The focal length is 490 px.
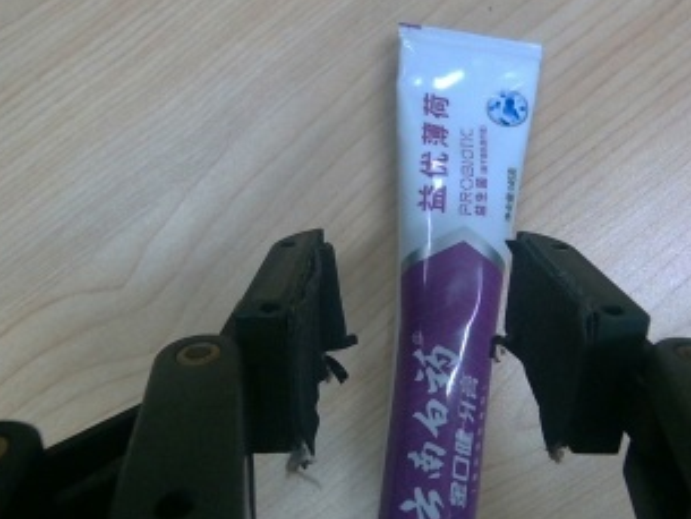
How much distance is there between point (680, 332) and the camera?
5.97 inches

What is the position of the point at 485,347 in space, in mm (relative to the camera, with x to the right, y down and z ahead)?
(40, 25, 139)

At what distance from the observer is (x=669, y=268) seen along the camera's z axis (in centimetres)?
15.2

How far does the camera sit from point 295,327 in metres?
0.078

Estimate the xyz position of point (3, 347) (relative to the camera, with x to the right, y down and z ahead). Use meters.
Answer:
(-0.122, 0.032, 0.182)

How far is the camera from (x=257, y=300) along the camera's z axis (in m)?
0.081

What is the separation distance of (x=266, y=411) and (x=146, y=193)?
12.1 cm

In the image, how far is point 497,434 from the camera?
15.9 centimetres

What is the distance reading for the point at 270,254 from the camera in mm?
99

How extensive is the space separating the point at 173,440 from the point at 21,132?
0.169m

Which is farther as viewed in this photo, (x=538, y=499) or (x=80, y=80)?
(x=80, y=80)

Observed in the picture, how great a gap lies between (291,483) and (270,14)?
0.161 metres

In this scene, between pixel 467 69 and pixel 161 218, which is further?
pixel 161 218

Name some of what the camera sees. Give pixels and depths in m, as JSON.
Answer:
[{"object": "toothpaste tube", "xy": [454, 313], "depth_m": 0.137}]

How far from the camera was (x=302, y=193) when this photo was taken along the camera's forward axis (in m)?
0.168

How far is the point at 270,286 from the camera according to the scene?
8.5cm

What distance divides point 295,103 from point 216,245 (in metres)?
0.056

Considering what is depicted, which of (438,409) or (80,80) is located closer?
(438,409)
